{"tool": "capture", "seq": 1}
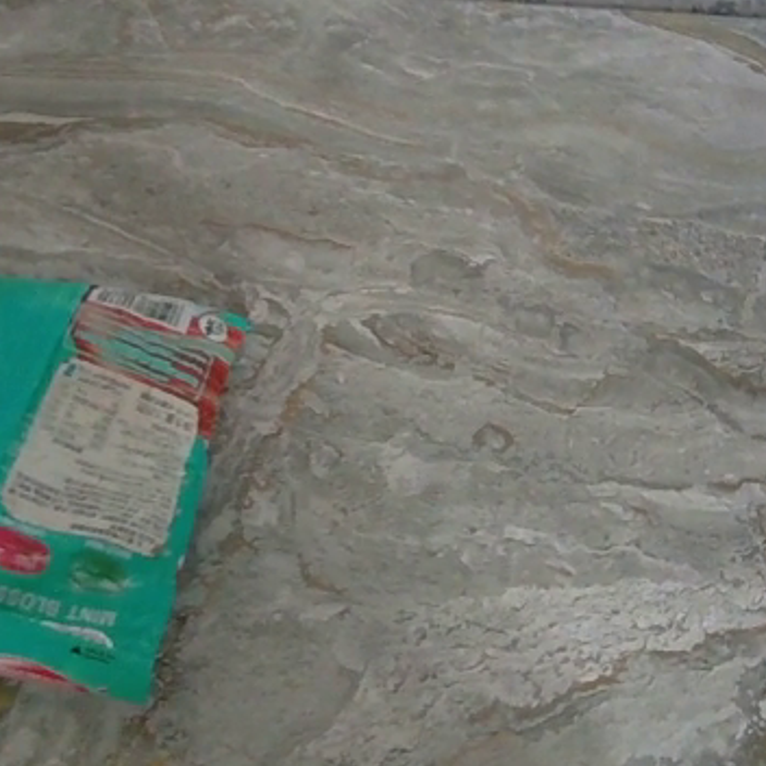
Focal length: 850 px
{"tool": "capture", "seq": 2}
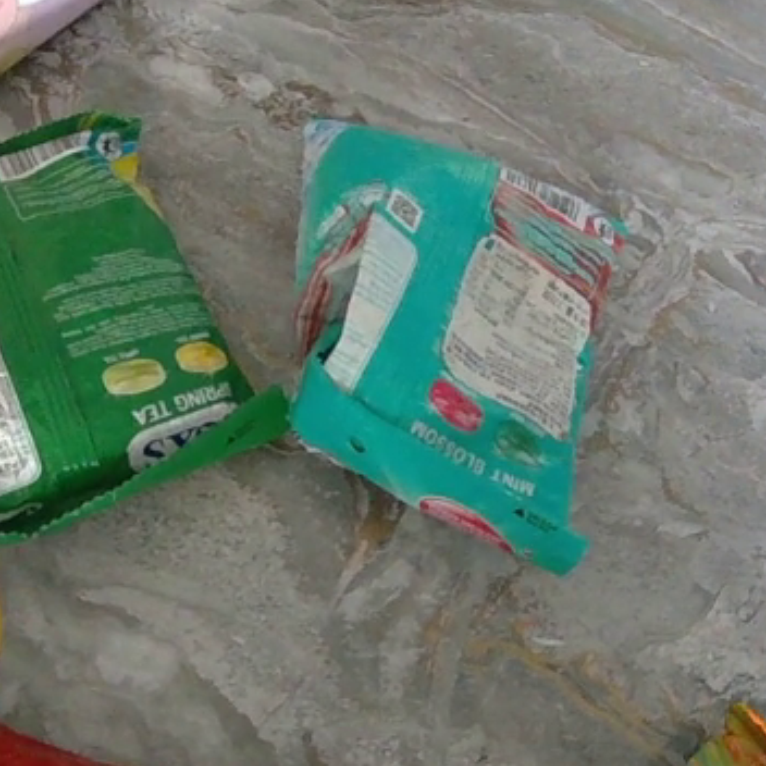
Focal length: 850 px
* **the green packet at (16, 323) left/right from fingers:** left by 112 mm
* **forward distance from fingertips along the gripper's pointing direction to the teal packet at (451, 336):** 152 mm
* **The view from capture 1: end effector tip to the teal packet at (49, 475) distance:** 188 mm
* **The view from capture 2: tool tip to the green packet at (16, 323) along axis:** 153 mm
